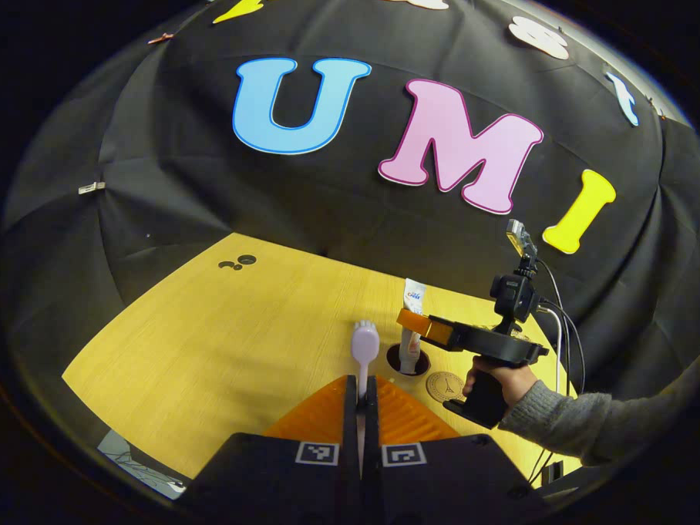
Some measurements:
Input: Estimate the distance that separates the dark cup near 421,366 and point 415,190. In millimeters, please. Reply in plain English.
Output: roughly 448 mm
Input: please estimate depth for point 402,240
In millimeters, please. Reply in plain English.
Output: The depth is 645 mm.
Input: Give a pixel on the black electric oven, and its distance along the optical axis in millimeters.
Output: I can't find the black electric oven in this picture.
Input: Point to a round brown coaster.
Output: 443,386
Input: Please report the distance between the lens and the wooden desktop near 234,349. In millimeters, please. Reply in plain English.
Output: Estimated at 376 mm.
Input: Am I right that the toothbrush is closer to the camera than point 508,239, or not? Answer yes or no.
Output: yes
